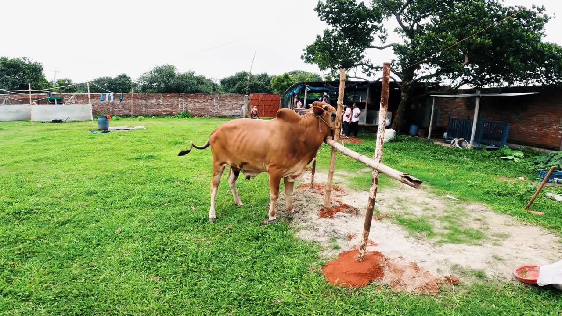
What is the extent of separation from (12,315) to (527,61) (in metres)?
14.8

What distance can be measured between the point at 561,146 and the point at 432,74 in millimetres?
5406

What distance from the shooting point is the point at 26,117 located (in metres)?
22.4

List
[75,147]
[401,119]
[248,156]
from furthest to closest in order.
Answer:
1. [401,119]
2. [75,147]
3. [248,156]

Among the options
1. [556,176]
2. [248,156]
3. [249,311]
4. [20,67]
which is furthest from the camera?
[20,67]

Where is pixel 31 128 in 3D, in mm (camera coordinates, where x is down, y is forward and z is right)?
(-1519, 16734, -12987)

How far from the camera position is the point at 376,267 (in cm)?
366

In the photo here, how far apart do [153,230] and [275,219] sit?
1.82 metres

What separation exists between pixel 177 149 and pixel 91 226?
21.3ft

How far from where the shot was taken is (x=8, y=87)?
28703 millimetres

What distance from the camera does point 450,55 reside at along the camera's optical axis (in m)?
11.7

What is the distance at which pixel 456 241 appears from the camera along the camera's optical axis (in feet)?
14.8

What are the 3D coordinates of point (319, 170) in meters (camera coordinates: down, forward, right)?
(0.35, 8.68, 1.05)

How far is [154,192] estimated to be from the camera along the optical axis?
21.0ft

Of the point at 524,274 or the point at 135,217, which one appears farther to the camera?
the point at 135,217

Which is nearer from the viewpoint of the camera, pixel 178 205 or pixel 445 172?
pixel 178 205

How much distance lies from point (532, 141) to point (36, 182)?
55.0ft

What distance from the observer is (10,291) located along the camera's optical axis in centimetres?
331

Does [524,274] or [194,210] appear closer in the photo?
[524,274]

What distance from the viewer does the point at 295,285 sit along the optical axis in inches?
136

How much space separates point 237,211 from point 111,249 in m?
2.00

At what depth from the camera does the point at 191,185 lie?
699 cm

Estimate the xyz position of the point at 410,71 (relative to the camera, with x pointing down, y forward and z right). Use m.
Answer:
(-4.02, 14.92, 6.00)
